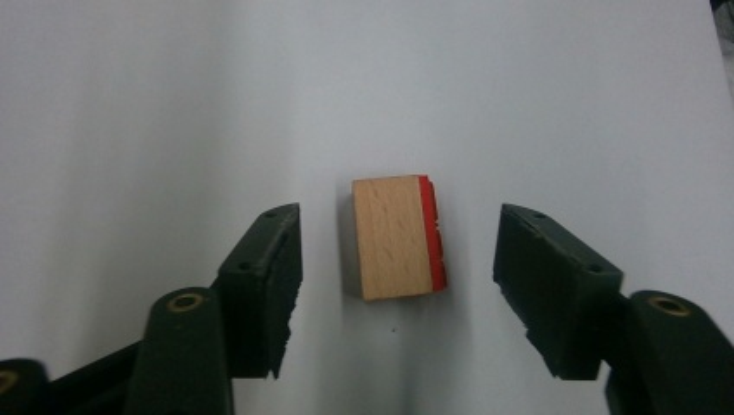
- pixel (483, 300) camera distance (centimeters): 12.3
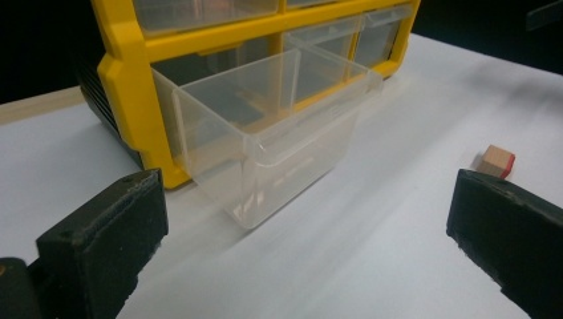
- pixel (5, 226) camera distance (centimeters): 20.8
